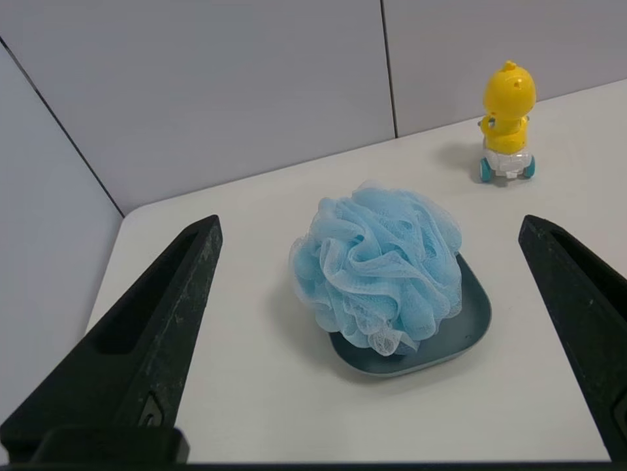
[request] Estimate how far from the lens pixel (560, 95) is.
[reply] 22.6 in.
[request] How far does the pouf at (379, 261) sit from pixel (511, 212)?
[reply] 8.8 in.
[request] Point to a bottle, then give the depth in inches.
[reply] Bottle not visible.
[request] Estimate the true distance between pixel (296, 69) and pixel (406, 53).
[reply] 5.4 in.
